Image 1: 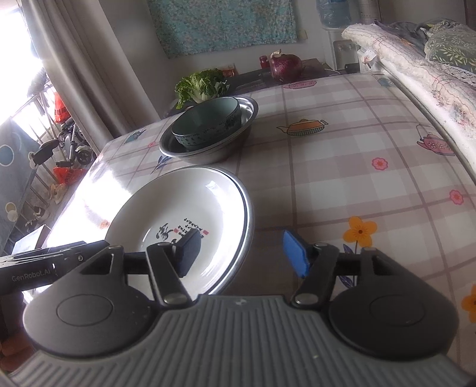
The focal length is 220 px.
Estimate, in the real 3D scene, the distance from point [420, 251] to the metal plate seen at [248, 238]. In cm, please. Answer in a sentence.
The distance of point [420, 251] from the metal plate seen at [248, 238] is about 16.3 centimetres.
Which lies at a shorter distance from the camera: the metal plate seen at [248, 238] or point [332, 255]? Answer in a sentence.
Of the metal plate seen at [248, 238] and point [332, 255], the lower depth value goes to point [332, 255].
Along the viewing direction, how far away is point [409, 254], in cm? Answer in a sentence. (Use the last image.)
The picture puts point [409, 254] at a depth of 15.0 centimetres.
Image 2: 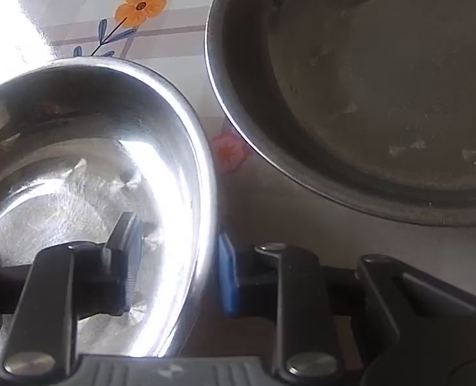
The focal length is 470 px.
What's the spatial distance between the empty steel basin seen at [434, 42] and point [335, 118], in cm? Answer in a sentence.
The actual distance between the empty steel basin seen at [434, 42] and point [335, 118] is close to 6.0 centimetres.
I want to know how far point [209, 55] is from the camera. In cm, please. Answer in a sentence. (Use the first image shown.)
Seen from the camera, point [209, 55] lies at a depth of 183.4 centimetres.
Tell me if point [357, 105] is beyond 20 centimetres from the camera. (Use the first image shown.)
Yes.
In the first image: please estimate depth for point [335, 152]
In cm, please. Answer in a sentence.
The camera sees point [335, 152] at a depth of 26.9 centimetres.
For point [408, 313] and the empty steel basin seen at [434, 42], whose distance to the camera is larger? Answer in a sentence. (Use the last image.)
Comparing point [408, 313] with the empty steel basin seen at [434, 42], the object at greater depth is the empty steel basin seen at [434, 42].
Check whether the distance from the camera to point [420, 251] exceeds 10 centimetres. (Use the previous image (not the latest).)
Yes.
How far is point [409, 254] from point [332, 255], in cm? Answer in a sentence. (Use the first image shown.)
The real-world distance between point [409, 254] and point [332, 255] is approximately 13.9 centimetres.
